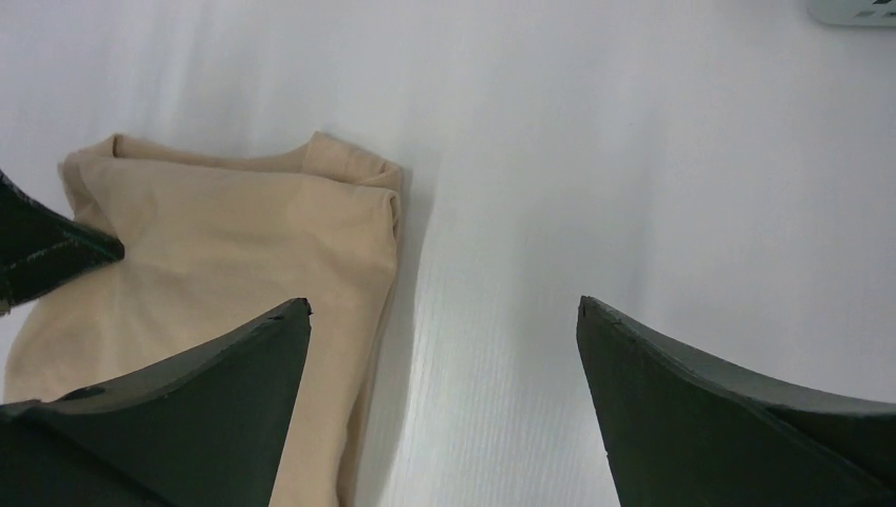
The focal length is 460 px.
To line up with the beige shirt at column 223, row 243, the gripper must shift left.
Along the tool axis, the beige shirt at column 223, row 243 sits beyond the tool tip by 12.0 cm.
